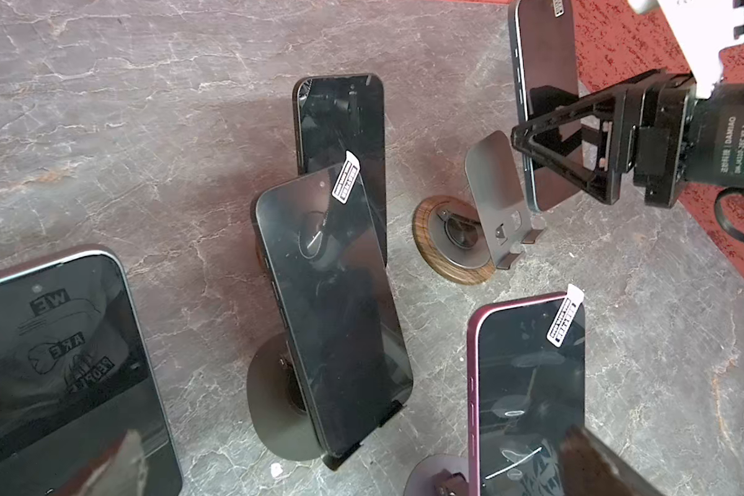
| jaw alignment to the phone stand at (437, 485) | right: 6.2 cm / down: 20.5 cm |
